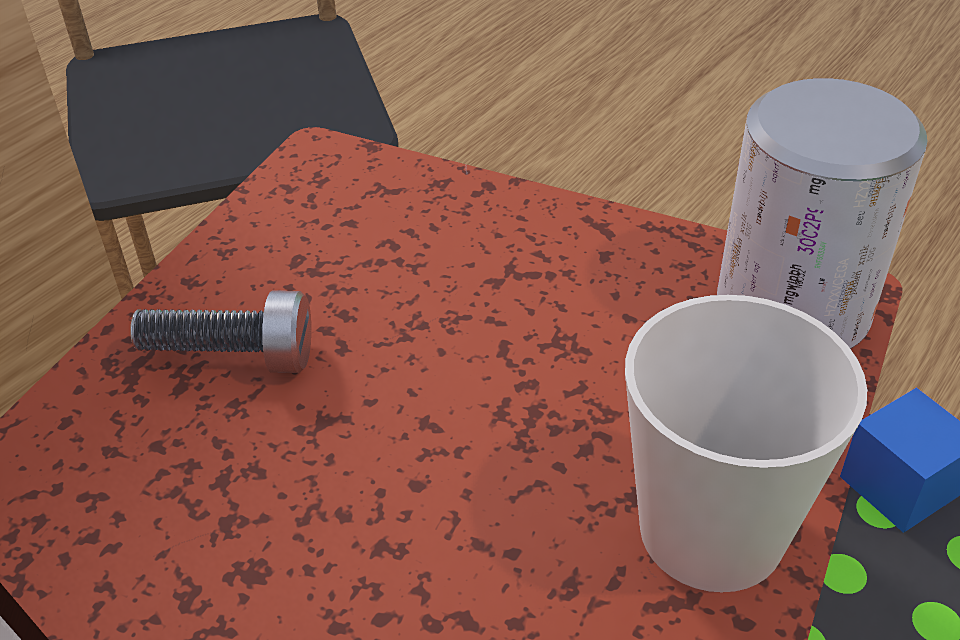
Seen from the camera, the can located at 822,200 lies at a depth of 17.5 in.
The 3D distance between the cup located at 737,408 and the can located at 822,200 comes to 3.6 in.
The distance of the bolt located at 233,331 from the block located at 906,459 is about 11.5 in.
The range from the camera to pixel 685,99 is 94.3 in.
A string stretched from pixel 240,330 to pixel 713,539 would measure 9.2 in.
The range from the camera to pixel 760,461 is 13.8 in.
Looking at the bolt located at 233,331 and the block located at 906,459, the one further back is the bolt.
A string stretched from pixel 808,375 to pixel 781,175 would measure 3.6 in.
